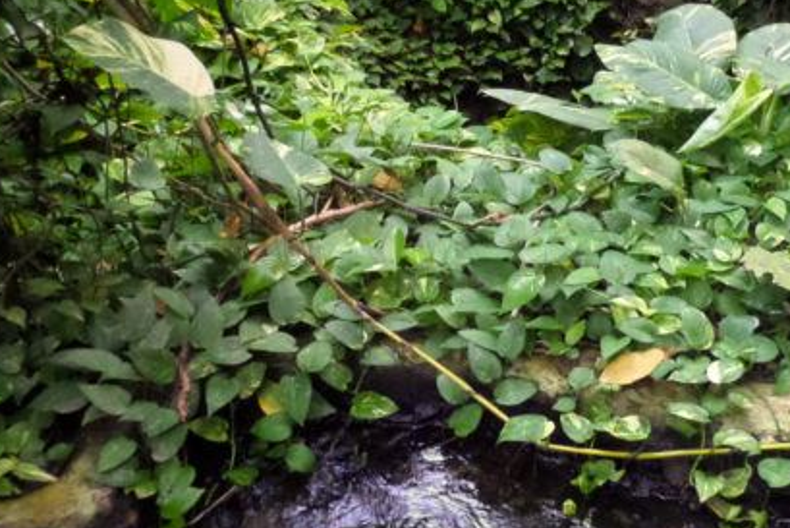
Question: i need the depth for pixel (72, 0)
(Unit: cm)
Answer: Estimated at 156.7 cm.

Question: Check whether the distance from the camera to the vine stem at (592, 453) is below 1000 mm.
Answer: no

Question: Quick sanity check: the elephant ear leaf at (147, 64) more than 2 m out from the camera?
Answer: no

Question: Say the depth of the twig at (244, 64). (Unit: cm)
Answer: Depth: 145.7 cm.

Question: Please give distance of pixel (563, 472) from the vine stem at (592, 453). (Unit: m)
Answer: Just about 0.100 m.

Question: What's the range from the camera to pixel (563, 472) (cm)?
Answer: I'd say 165.5 cm.

